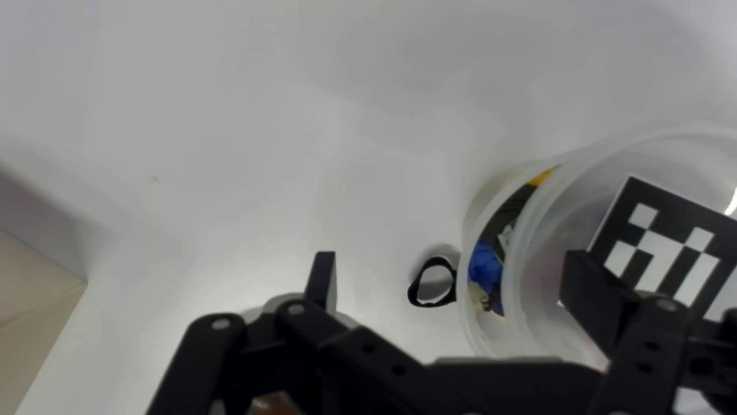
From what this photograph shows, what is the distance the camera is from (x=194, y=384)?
0.285 feet

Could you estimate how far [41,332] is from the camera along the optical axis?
0.245 meters

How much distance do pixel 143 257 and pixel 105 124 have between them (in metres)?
0.081

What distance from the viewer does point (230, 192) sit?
0.811 ft

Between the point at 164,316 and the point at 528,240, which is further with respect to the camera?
the point at 164,316

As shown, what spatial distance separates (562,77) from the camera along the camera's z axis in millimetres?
226

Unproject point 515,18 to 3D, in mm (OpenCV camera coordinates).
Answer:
(75, -100, 220)

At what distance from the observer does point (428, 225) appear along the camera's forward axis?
248mm

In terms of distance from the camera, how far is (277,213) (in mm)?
249

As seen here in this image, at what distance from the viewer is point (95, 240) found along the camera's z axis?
0.257 meters

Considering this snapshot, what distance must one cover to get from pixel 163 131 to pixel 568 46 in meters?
0.227

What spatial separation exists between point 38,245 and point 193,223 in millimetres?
99

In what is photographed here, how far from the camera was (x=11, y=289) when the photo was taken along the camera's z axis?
0.738 feet

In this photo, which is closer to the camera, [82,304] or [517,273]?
[517,273]

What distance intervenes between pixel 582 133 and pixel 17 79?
0.316 meters

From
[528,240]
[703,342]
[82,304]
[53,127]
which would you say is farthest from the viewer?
[82,304]

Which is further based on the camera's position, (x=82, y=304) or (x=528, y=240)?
(x=82, y=304)

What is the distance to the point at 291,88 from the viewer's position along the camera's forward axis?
23.2cm

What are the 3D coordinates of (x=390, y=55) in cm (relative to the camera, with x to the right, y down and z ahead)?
(1.0, -8.3, 22.6)

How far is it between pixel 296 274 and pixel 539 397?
190 millimetres

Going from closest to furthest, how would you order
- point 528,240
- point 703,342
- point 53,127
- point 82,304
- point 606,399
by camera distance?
1. point 606,399
2. point 703,342
3. point 528,240
4. point 53,127
5. point 82,304

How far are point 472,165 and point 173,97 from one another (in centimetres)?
17.2

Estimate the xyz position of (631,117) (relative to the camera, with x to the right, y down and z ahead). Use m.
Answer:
(0.141, -0.050, 0.230)
